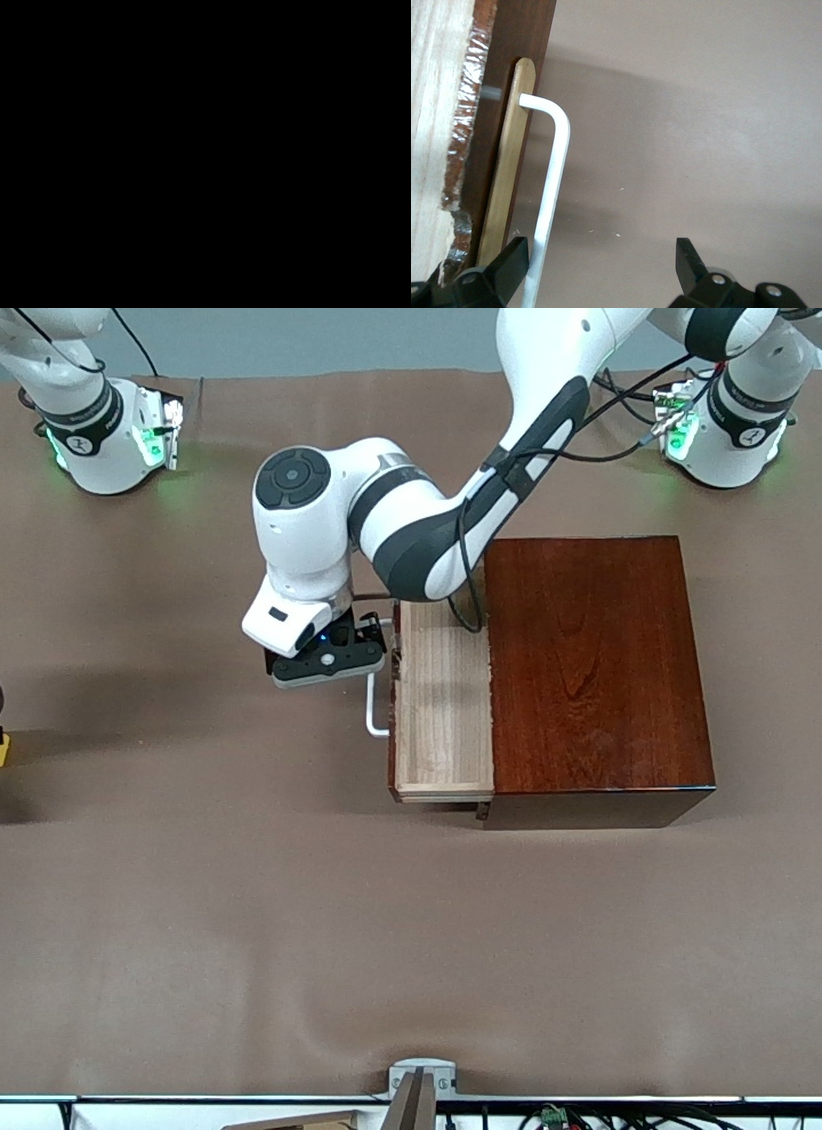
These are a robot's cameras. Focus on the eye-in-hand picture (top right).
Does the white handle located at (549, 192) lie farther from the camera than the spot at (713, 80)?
no

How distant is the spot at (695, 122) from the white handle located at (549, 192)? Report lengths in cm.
~20.6 centimeters

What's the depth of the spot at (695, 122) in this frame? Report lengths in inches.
Depth: 11.5 inches.

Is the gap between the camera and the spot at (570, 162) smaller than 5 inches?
no

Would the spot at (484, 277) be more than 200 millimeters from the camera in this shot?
no

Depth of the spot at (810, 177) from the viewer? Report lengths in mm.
It's roughly 292 millimeters from the lens.

